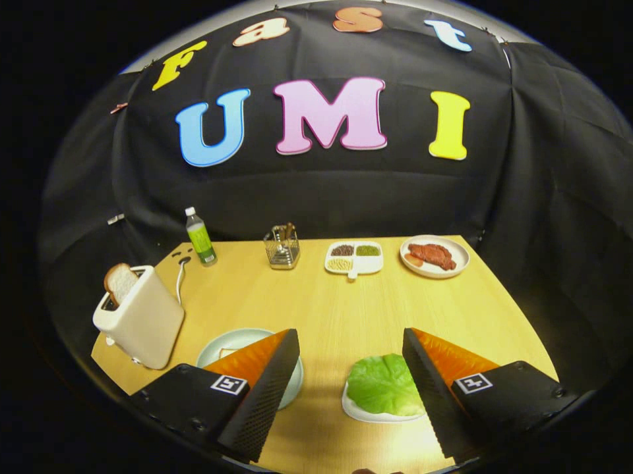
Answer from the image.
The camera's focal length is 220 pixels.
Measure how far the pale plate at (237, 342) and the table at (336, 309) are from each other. 22.0 cm
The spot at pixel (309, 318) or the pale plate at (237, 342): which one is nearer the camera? the pale plate at (237, 342)
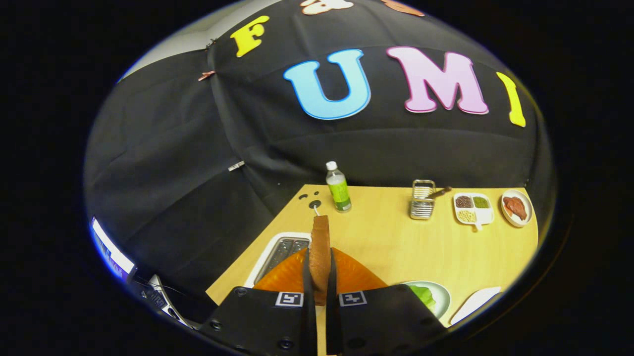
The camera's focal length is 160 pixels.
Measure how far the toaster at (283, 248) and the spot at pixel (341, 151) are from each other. 53.4 cm
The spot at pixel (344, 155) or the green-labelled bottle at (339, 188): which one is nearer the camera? the green-labelled bottle at (339, 188)
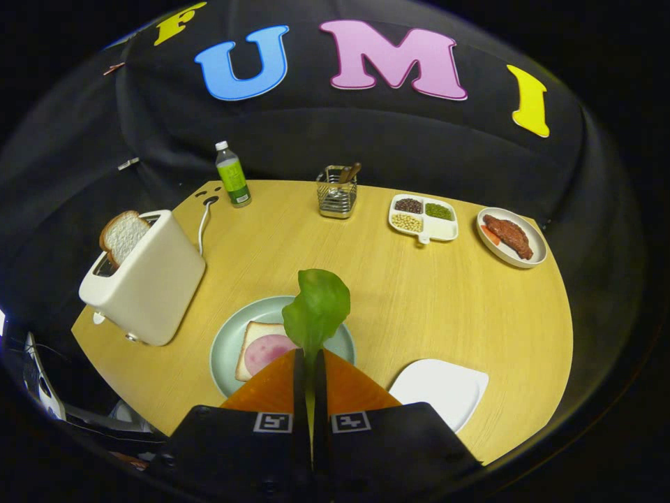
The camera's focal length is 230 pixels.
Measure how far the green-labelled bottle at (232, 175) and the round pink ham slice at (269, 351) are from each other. 49.5 cm
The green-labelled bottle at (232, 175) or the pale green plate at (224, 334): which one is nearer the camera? the pale green plate
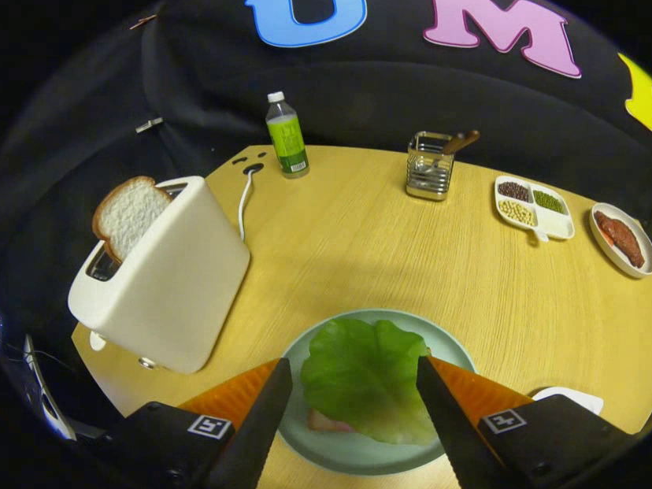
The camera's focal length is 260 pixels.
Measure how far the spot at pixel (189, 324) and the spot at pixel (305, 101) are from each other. 64.1 cm
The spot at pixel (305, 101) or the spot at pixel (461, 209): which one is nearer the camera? the spot at pixel (461, 209)
